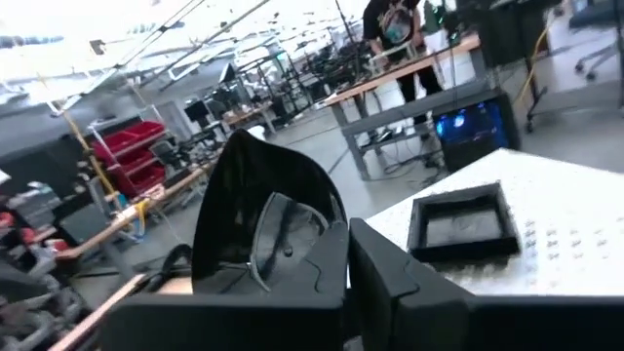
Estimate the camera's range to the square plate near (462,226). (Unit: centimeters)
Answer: 21.0
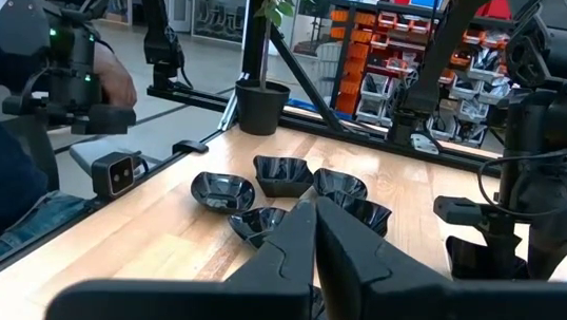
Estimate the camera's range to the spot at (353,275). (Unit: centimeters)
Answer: 6.5
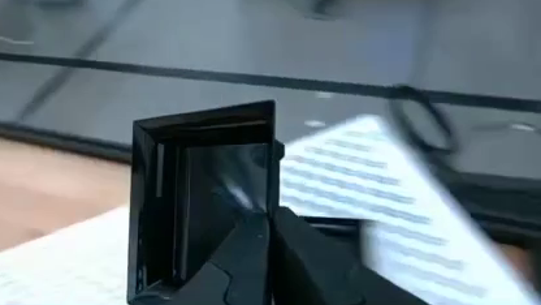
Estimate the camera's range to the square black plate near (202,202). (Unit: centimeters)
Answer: 12.9
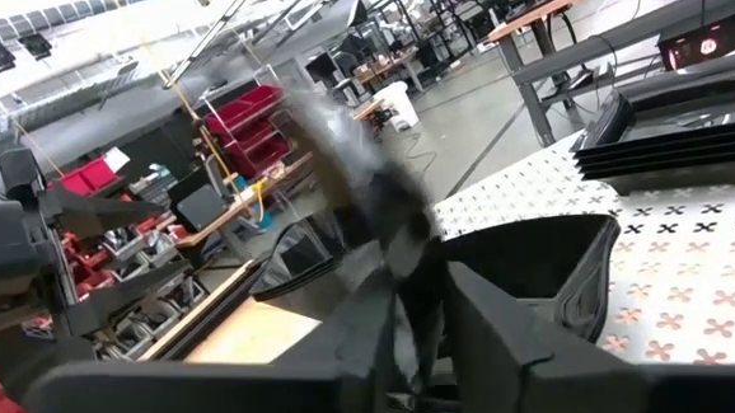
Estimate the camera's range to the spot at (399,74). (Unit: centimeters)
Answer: 569.0
